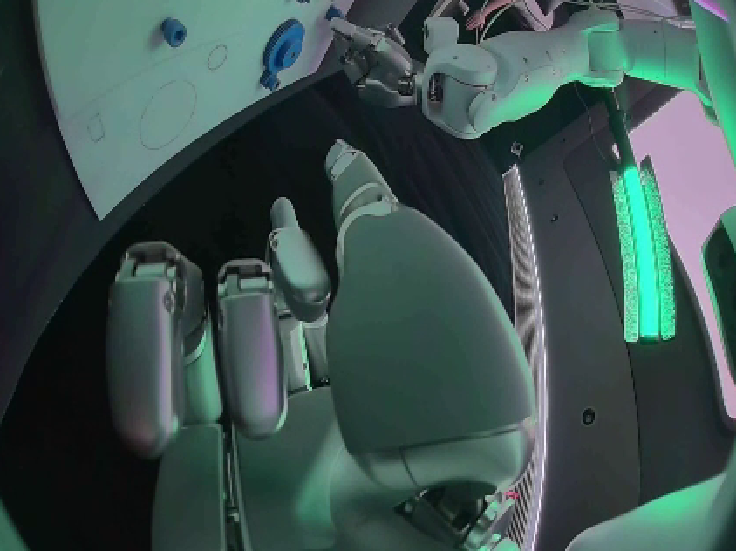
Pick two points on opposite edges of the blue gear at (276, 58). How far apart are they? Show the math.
Actual size ≈ 7.8 cm
Edges: (261, 82), (301, 22)
Apparent size = √((301 − 261)² + (82 − 22)²) = 72 px
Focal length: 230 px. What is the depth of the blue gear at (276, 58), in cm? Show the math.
Distance from the camera = focal length × actual size / apparent size = 230 × 7.8 / 72 = 24.9 cm
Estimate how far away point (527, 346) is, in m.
1.111
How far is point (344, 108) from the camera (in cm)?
86.1
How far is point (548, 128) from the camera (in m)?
2.024
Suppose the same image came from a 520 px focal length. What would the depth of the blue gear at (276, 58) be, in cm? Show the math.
Distance from the camera = focal length × actual size / apparent size = 520 × 7.8 / 72 = 56.3 cm
